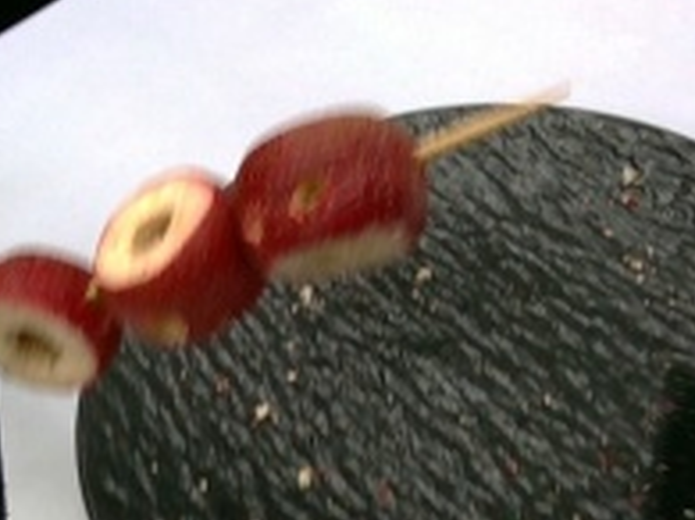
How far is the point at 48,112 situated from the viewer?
40.5 centimetres

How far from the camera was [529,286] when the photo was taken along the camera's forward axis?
0.778 ft

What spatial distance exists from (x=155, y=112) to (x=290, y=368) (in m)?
0.195

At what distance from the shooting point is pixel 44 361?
0.151 metres

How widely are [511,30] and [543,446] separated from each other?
0.221 meters

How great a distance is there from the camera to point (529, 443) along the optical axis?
0.656 feet

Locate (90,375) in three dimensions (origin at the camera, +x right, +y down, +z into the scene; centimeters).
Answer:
(-5.2, 2.3, 15.1)

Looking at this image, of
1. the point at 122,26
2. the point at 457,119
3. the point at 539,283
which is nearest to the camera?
the point at 539,283

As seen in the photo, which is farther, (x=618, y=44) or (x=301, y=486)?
(x=618, y=44)

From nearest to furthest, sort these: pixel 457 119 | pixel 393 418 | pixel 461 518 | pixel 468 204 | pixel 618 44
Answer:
pixel 461 518 < pixel 393 418 < pixel 468 204 < pixel 457 119 < pixel 618 44

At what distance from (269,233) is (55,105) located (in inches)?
12.74

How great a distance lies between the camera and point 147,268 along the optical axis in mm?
128

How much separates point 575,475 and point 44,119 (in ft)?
1.067

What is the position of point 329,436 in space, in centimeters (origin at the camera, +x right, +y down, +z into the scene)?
(-0.5, 4.9, 21.3)

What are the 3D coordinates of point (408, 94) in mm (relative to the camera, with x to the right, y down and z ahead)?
(25, -70, 343)

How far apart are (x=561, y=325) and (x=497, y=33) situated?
0.592ft

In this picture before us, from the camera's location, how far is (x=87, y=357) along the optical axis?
0.480 ft

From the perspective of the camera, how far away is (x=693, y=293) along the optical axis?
0.716 ft

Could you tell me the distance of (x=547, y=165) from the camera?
10.41 inches

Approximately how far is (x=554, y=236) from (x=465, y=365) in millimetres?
53

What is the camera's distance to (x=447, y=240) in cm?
25.7

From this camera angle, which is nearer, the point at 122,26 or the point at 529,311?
the point at 529,311
